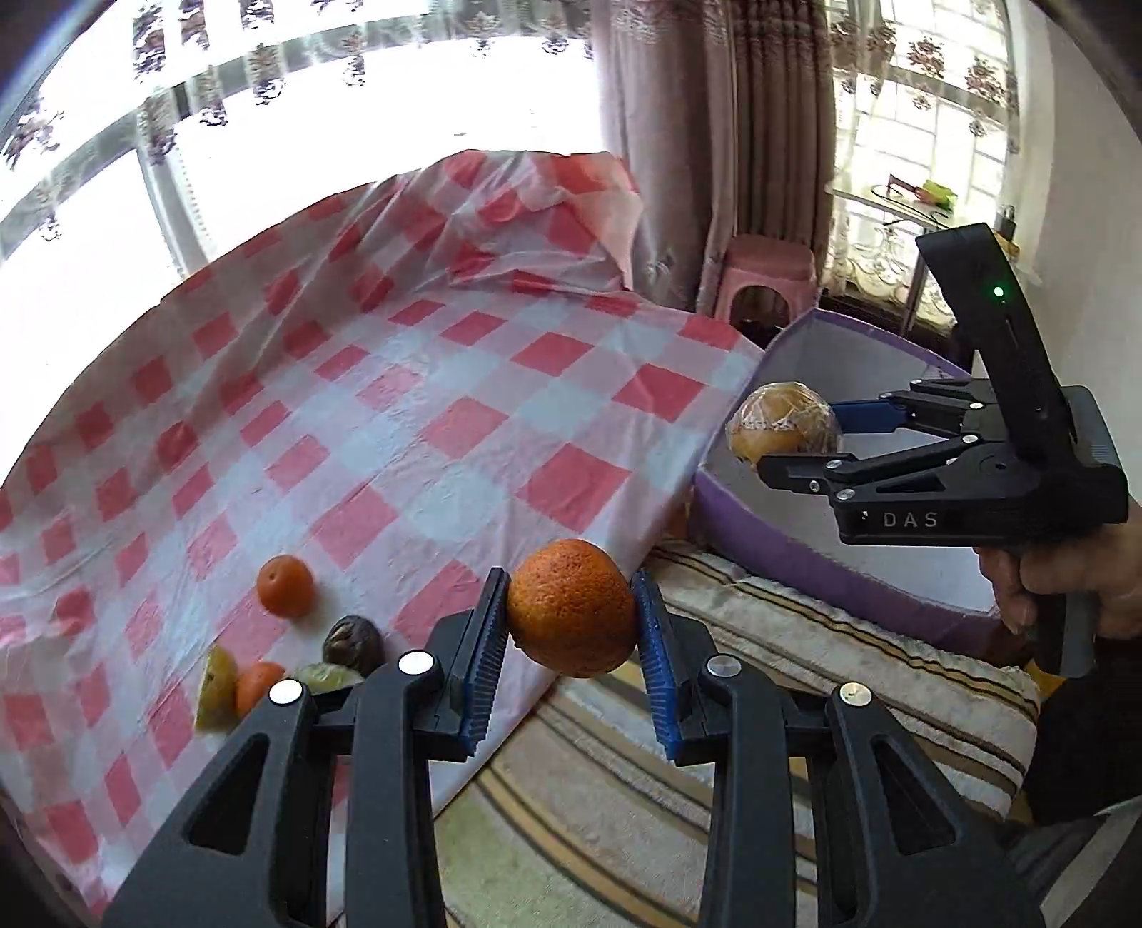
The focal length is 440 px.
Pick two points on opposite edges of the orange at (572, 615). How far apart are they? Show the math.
Physical size: about 3.6 cm
Edges: (572, 539), (572, 677)
Size in pixels = 677 - 539 = 138 px
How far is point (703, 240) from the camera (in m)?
1.067
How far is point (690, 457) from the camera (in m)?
0.291
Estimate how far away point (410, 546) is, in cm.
26.6
